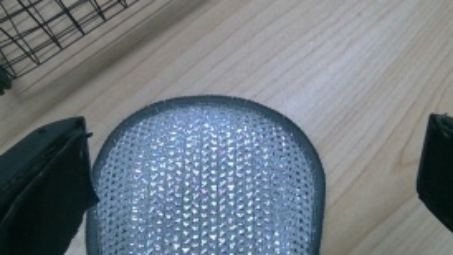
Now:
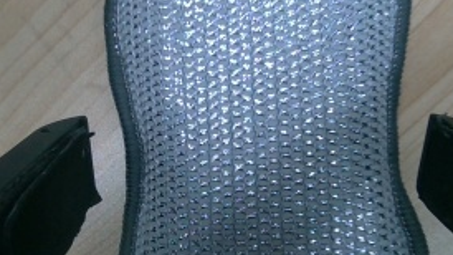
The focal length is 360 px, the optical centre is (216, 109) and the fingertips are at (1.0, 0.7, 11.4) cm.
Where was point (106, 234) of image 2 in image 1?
out of view
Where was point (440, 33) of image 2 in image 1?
[352, 209]
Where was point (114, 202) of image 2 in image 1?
out of view
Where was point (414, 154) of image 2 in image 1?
out of view
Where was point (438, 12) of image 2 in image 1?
[350, 192]
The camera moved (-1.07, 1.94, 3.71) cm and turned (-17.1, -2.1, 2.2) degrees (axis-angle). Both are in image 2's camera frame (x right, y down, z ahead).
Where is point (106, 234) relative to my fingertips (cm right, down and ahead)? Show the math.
Same point in image 1: out of view, so can't triangulate
Depth by eye: about 13.0 cm
Right of the camera = (x - centre x) * depth / focal length = (106 - 216) * 13.0 / 360 = -4.0 cm
Down from the camera = (y - centre y) * depth / focal length = (234 - 109) * 13.0 / 360 = 4.5 cm
Offset = (right, down, depth) - fingertips = (-4.0, 4.5, 13.0) - (1.0, 0.7, 11.4) = (-5.0, 3.8, 1.6) cm
Between the fingers? no
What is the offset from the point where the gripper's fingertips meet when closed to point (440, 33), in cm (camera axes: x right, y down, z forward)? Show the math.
Same point in image 1: (352, 209)
Lens distortion: small
Without the rotation = (352, 209) rotated by (17.1, 2.1, -2.2) degrees = (364, 94)
Parallax in x = 364 - 440 = -76 px
Pixels from centre = 364 - 216 = 148 px
Depth = (focal length * move right - pixels from centre * move ahead) / parallax = (360 * (-1.07) - 148 * 3.71) / (-76) = (-385.2 - 549.08) / (-76) = -934.28 / (-76) = 12.3 cm
Right of the camera = (x - centre x) * depth / focal length = (440 - 216) * 12.3 / 360 = 7.7 cm
Down from the camera = (y - centre y) * depth / focal length = (33 - 109) * 12.3 / 360 = -2.6 cm
Offset = (right, down, depth) - fingertips = (7.7, -2.6, 12.3) - (1.0, 0.7, 11.4) = (6.7, -3.3, 0.9) cm
Between the fingers? no
